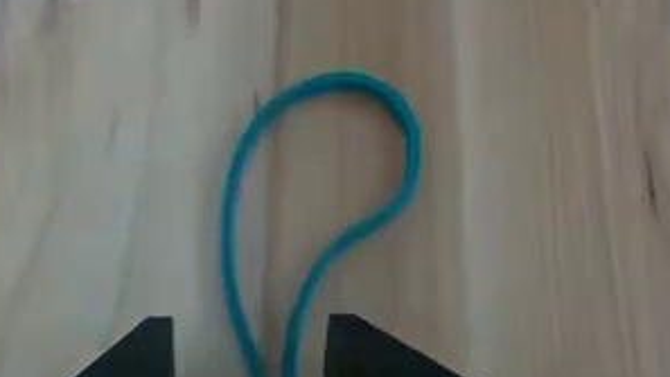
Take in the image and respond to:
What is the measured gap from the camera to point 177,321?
0.113 m

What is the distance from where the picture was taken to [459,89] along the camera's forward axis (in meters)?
0.140

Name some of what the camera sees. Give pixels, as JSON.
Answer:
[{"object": "blue band", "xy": [228, 244]}]

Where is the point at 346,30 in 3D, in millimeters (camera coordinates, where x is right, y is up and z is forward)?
(1, 29, 140)

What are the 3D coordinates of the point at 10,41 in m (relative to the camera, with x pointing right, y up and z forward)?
(-0.059, 0.027, 0.126)

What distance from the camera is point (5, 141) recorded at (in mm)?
119

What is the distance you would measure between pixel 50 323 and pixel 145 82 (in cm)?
4.6

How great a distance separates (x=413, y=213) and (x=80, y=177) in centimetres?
5.7

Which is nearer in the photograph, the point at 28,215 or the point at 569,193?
the point at 28,215

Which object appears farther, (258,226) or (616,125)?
(616,125)

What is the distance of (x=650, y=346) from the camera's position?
127 millimetres

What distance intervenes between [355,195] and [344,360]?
0.038m

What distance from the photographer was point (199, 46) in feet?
0.438

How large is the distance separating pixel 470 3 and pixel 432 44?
0.012 m

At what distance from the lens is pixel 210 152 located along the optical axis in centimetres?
12.5

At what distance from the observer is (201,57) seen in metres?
0.132

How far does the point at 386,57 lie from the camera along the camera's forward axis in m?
0.140
